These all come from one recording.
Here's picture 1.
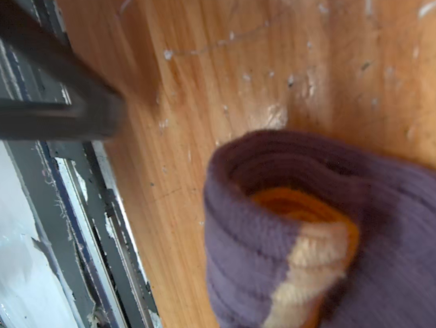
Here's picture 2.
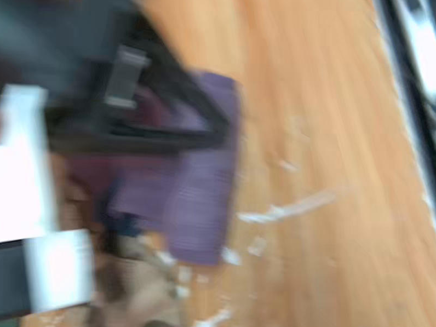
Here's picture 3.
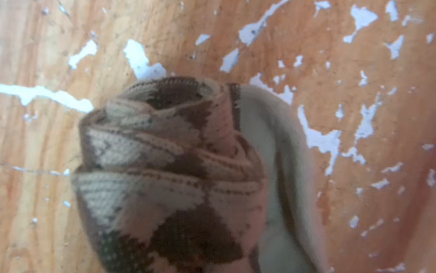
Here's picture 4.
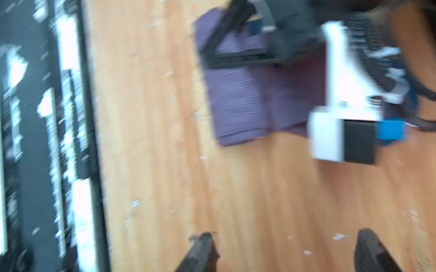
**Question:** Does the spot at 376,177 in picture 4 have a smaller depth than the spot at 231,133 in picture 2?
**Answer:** Nope

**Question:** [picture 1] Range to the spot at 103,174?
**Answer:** 15.3 cm

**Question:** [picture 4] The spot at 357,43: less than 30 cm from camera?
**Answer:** Yep

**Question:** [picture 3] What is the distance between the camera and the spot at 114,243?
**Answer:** 7.0 cm

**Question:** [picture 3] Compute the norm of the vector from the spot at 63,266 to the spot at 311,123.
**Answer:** 11.2 cm

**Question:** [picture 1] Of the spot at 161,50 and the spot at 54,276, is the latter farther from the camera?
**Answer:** Yep

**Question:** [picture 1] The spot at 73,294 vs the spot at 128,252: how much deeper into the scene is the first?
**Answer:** 7.1 cm

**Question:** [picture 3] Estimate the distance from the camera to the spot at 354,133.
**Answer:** 15.3 cm

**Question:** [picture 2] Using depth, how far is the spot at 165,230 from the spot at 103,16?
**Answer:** 10.7 cm

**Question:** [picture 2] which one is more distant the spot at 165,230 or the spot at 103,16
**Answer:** The spot at 165,230

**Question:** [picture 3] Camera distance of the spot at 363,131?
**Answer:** 15.4 cm

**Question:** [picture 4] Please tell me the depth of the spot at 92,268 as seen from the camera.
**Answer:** 24.7 cm

